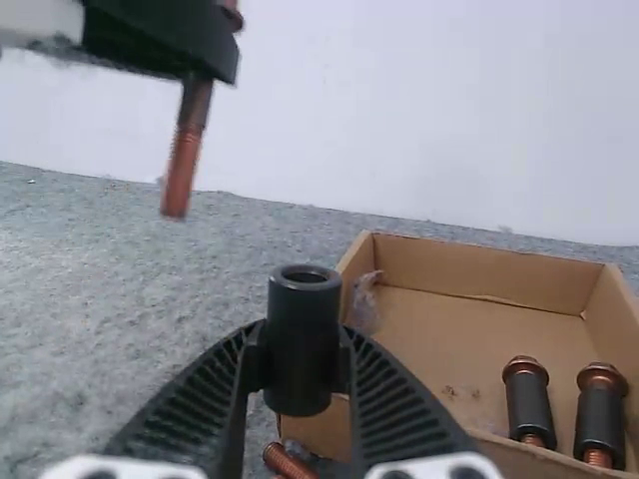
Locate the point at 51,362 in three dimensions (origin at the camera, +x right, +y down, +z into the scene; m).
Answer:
(-0.163, 0.078, 0.280)

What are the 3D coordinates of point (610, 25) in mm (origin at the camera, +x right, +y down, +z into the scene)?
(241, -173, 367)

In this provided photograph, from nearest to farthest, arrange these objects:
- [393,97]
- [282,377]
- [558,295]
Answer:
[282,377], [558,295], [393,97]

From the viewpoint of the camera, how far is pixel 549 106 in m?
0.403

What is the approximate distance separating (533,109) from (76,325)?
1.356 ft

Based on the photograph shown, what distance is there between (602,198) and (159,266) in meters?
0.402

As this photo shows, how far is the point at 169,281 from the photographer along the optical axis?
35.7 cm

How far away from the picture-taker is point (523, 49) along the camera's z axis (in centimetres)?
39.5

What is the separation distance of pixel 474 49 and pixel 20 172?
2.039ft

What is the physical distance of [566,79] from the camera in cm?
39.1

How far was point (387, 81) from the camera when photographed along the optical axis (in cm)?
44.0

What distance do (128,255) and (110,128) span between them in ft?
0.828

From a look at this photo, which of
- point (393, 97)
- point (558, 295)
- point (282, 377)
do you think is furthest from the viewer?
point (393, 97)

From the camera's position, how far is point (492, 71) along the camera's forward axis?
408 mm

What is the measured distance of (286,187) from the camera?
1.711 ft

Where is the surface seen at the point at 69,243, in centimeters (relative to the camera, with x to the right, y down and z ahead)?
(-23.1, 0.6, 42.7)

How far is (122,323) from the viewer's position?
311 millimetres

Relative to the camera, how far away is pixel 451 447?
80 millimetres

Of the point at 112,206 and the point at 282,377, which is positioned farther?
the point at 112,206

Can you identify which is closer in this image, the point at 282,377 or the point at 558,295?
the point at 282,377

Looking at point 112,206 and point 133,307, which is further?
point 112,206

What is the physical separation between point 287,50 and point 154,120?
193mm

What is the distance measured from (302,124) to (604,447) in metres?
0.386
